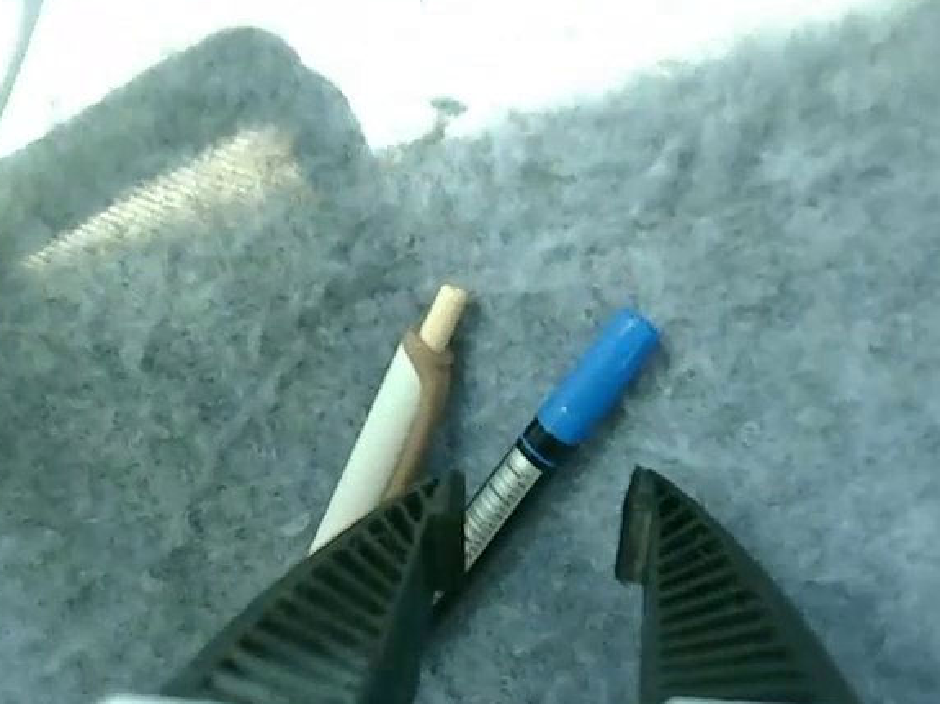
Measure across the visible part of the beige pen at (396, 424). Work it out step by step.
Real span ≈ 1.3 cm
Edge pixels: (368, 412), (429, 439)
Apparent span = √((429 − 368)² + (439 − 412)²) = 67 px
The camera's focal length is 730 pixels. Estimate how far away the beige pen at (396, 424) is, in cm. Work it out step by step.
Distance = focal length × real span ÷ apparent span = 730 × 1.3 ÷ 67 = 14.2 cm
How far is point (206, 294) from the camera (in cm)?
15.7
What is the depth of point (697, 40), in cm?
12.6
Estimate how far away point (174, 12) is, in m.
0.15
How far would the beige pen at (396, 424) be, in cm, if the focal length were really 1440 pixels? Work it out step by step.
Distance = focal length × real span ÷ apparent span = 1440 × 1.3 ÷ 67 = 27.9 cm
